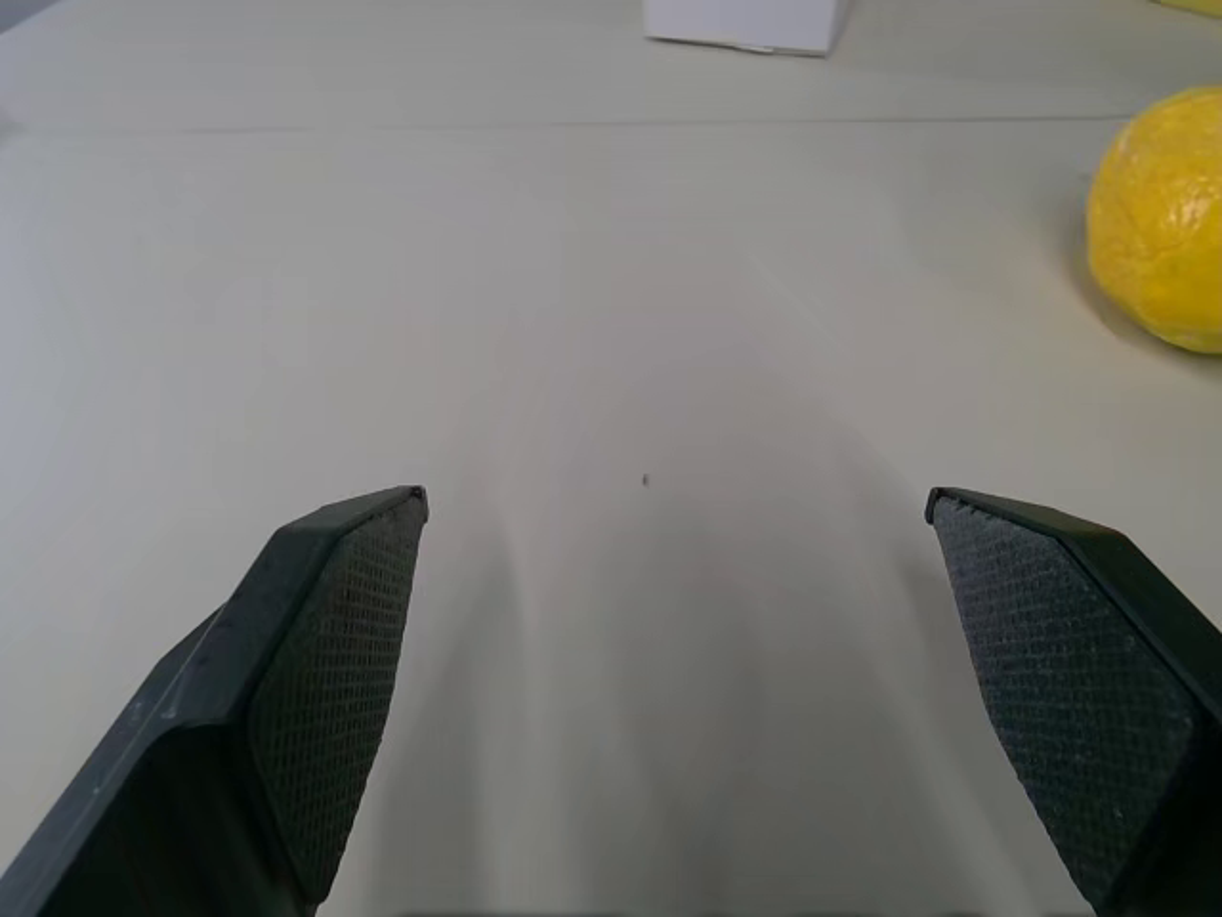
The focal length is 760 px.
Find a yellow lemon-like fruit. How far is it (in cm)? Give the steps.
Position in the image: (1156, 195)
Edges: (1154, 106), (1154, 333)
Apparent size = 333 - 106 = 227 px
True size ≈ 5.4 cm
Depth = focal length × true size / apparent size = 760 × 5.4 / 227 = 18.1 cm
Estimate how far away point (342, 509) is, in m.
0.084
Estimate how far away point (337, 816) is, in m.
0.071
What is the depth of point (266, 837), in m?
0.061
